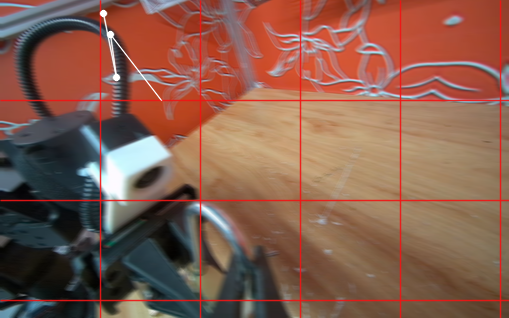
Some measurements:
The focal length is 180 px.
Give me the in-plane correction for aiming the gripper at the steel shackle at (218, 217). left: 12 mm / up: 29 mm
